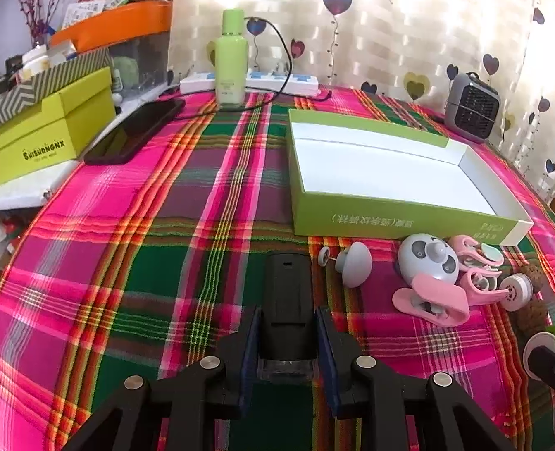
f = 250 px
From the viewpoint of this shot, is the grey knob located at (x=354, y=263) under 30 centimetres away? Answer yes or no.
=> yes
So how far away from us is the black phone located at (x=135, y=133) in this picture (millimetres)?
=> about 261 millimetres
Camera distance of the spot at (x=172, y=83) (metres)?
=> about 0.493 metres
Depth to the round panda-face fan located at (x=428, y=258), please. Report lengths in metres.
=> about 0.138 metres
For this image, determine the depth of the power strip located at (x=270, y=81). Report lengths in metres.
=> about 0.398 metres
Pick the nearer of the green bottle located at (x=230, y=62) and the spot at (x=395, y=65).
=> the green bottle located at (x=230, y=62)
